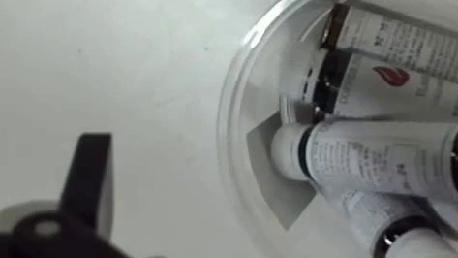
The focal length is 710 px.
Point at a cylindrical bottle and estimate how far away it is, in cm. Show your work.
Pixel: (405, 243)
Endpoints: (372, 256), (425, 214)
Apparent size = sqrt((425 - 372)**2 + (256 - 214)**2) = 68 px
Actual size ~ 2.2 cm
Depth = focal length * actual size / apparent size = 710 * 2.2 / 68 = 23.0 cm
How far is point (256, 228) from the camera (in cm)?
31.6
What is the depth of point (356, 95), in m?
0.25
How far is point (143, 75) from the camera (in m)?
0.33
